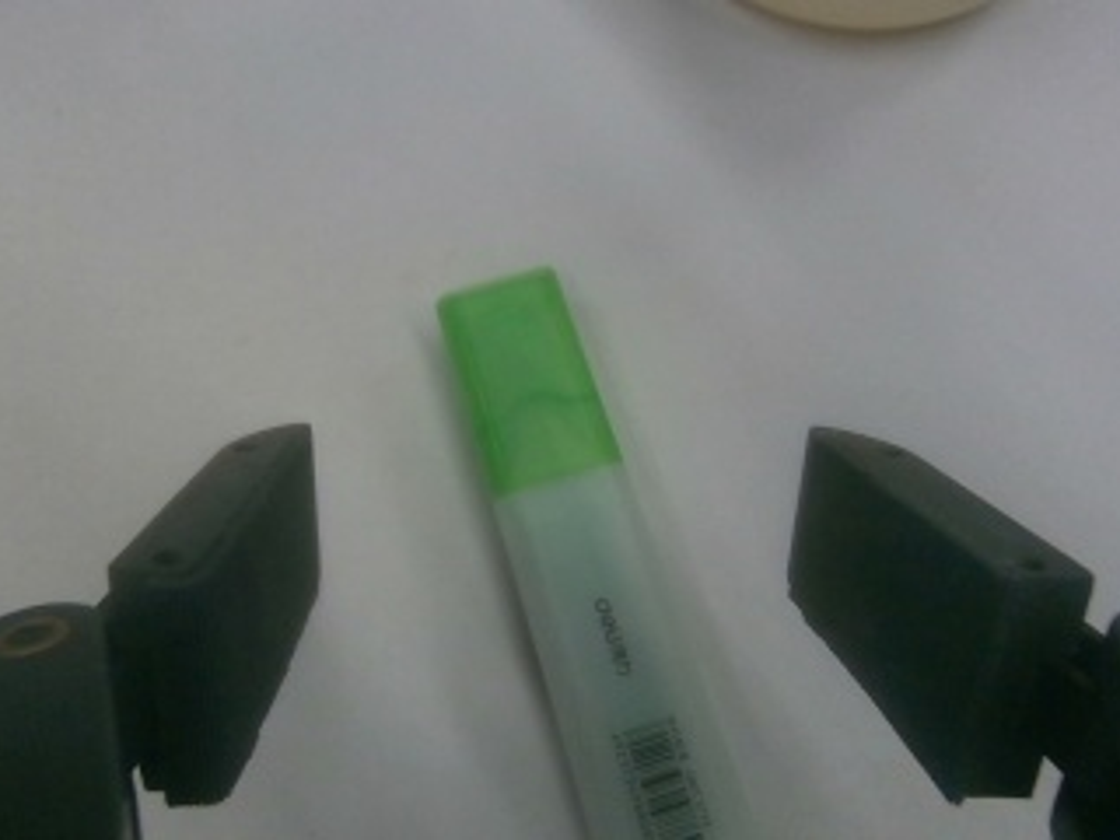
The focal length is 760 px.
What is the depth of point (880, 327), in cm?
15.6
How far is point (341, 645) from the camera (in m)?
0.139
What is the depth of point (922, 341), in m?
0.155
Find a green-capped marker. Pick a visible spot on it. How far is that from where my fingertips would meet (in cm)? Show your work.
Where the fingertips would meet: pixel (545, 464), depth ≈ 11.2 cm
Green-capped marker: pixel (568, 526), depth ≈ 12.9 cm
Ahead = object depth − fingertip depth = 12.9 − 11.2 = 1.7 cm
Right of the fingertips ≈ 0.5 cm
Down from the fingertips ≈ 1.2 cm
Total distance = √(ahead² + right² + down²) = √(1.7² + 0.5² + 1.2²) = 2.1 cm
